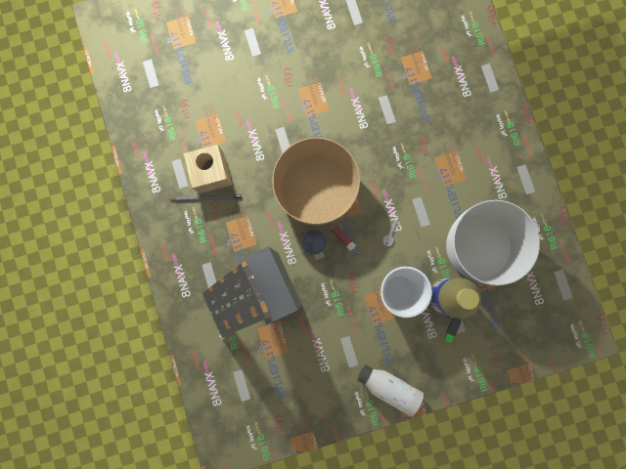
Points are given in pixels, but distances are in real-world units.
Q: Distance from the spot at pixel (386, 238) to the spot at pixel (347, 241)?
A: 3 inches
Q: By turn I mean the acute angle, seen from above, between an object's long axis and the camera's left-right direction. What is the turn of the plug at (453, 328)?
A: 66°
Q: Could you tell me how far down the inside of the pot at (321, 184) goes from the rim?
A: 3 inches
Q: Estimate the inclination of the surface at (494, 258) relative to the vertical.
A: 90°
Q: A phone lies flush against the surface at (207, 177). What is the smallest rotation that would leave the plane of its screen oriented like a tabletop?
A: 1°
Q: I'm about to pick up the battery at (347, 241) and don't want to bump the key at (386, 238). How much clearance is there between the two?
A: 2 inches
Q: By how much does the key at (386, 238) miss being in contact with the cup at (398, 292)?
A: 2 inches
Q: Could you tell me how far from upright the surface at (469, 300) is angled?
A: 90°
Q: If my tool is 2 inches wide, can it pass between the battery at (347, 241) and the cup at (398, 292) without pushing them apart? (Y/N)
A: Y
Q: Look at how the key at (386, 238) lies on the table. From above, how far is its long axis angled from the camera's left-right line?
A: 67°
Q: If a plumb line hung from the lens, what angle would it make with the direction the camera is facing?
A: 5°
